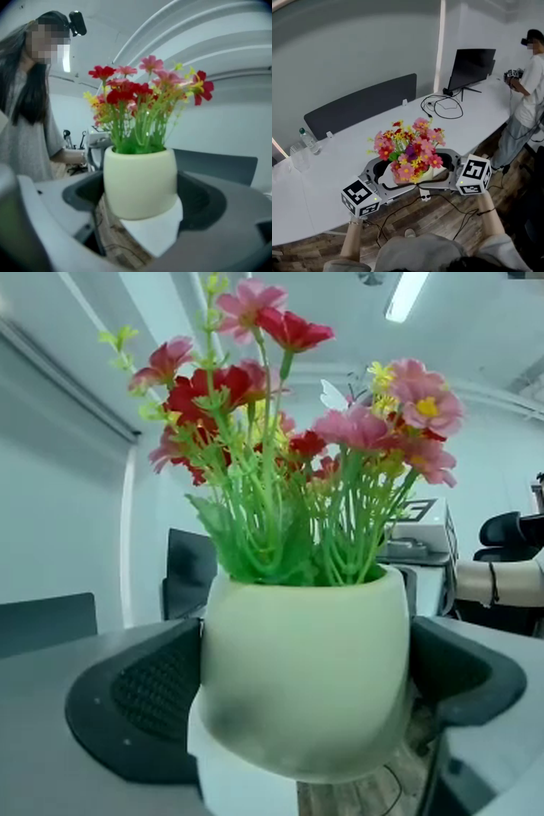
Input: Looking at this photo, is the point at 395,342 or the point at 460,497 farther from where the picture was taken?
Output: The point at 460,497.
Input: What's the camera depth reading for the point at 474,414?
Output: About 164.4 cm.
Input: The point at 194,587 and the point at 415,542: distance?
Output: About 100.3 cm.
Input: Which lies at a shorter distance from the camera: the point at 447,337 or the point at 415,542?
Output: The point at 415,542.
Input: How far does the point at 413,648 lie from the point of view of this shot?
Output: About 6.9 cm.
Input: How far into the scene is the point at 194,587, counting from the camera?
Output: About 102.8 cm.
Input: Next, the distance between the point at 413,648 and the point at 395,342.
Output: About 242.9 cm.
